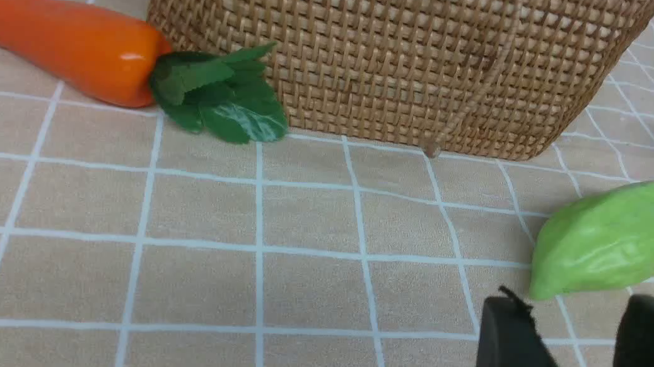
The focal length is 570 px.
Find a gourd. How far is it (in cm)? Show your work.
Position in the image: (624, 237)
Opposite edges: (607, 192), (631, 285)
Apparent size = sqrt((631 - 607)^2 + (285 - 192)^2) = 96 px
Actual size: about 4.6 cm
Depth = focal length * actual size / apparent size = 570 * 4.6 / 96 = 27.3 cm
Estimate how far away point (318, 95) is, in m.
0.30
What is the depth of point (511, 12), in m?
0.27
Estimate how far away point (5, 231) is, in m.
0.22
